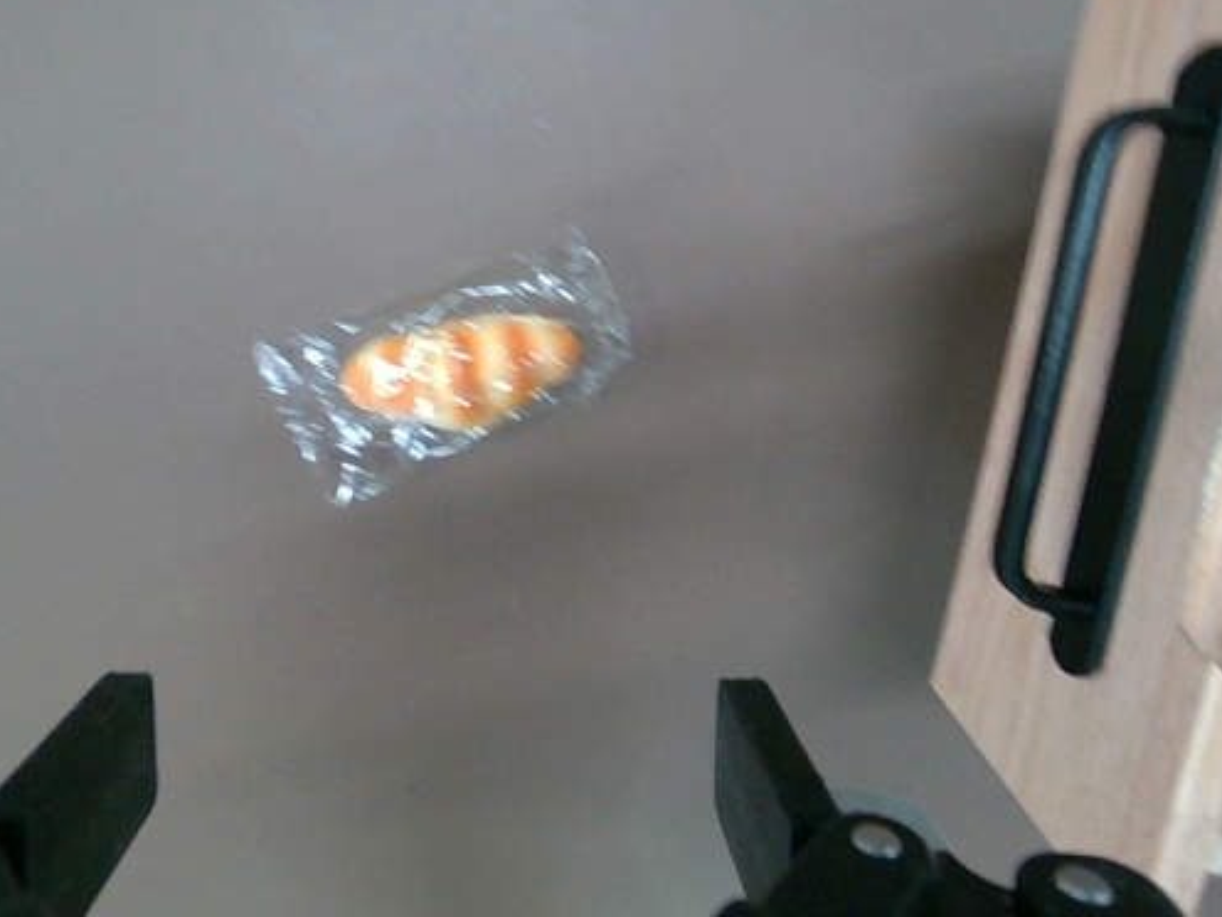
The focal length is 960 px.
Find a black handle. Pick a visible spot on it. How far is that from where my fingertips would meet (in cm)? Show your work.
Where the fingertips would meet: at (428, 644), depth ≈ 16.3 cm
Black handle: at (1196, 126), depth ≈ 27.8 cm
Forward = object depth - fingertip depth = 27.8 - 16.3 = 11.5 cm
Right of the fingertips ≈ 21.6 cm
Down from the fingertips ≈ -11.4 cm
Distance = sqrt(forward^2 + right^2 + down^2) = sqrt(11.5^2 + 21.6^2 + (-11.4)^2) = 27.0 cm
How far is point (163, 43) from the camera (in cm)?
51.6
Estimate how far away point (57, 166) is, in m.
0.527
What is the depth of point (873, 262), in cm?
53.7
